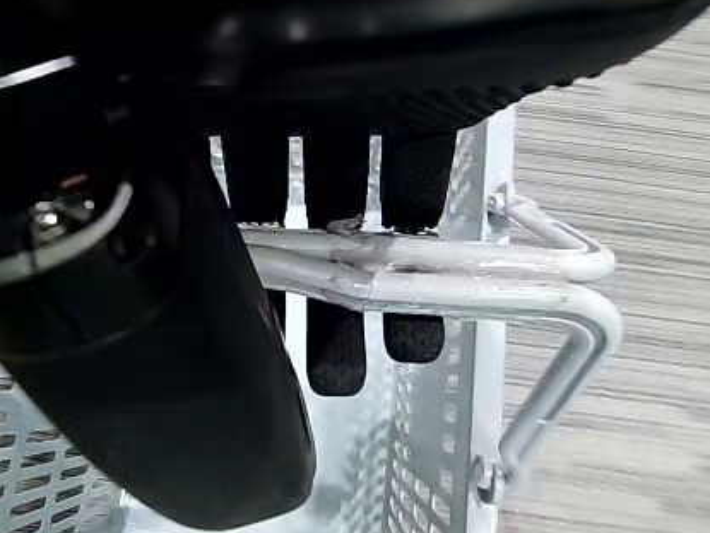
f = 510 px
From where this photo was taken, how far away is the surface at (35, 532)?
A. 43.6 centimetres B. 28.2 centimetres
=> B
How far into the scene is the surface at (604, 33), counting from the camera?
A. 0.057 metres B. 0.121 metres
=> A
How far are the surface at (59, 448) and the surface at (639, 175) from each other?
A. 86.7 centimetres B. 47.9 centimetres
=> A
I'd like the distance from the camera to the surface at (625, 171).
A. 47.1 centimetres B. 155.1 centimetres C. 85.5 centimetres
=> C
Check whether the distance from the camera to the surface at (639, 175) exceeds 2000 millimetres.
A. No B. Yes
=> A
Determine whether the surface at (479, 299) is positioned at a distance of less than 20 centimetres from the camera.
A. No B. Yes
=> B
